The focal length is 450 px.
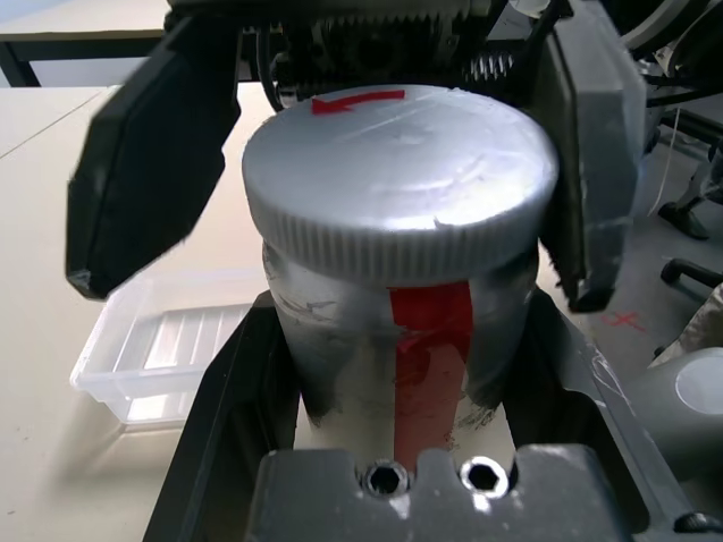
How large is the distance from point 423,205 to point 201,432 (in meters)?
0.057

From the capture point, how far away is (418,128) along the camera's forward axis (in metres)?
0.089

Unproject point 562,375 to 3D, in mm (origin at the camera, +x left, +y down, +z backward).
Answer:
(-40, 21, -88)

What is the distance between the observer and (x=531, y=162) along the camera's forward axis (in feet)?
0.255

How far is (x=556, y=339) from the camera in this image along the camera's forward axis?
0.318 feet

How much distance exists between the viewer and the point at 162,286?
0.303m

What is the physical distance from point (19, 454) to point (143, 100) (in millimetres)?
221

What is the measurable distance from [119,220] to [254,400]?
0.144 ft

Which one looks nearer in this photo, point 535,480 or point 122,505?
point 535,480

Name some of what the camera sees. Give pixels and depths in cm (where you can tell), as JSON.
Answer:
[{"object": "whitish-grey red-marked cylindrical bottle", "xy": [401, 338], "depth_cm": 8.1}, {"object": "clear ribbed plastic box", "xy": [169, 349]}]

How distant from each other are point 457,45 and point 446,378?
0.088 metres

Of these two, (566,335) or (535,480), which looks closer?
(535,480)

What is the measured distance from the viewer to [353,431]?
0.103 metres

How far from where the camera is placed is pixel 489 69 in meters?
0.120

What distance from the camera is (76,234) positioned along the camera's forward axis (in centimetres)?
8.2

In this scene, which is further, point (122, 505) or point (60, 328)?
point (60, 328)

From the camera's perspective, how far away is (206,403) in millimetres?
87

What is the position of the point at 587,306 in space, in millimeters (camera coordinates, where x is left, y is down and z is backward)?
(-36, 6, -72)
